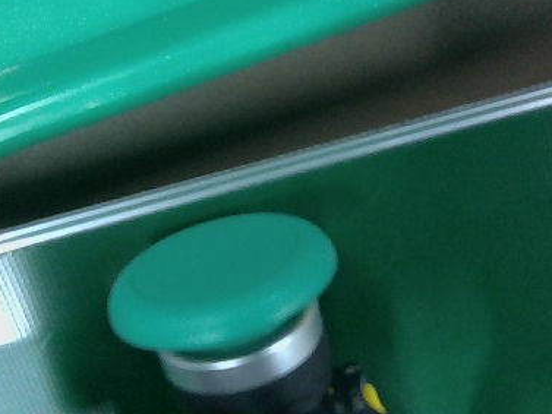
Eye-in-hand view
I wonder if point (x=116, y=297) is further away from the camera than point (x=316, y=9). Answer yes or no.
=> no
I wonder if point (x=353, y=157) is further away from the camera than point (x=366, y=53). Answer yes or no.
=> no
I wonder if point (x=117, y=353) is further away from the camera than point (x=141, y=116). Answer yes or no.
=> no
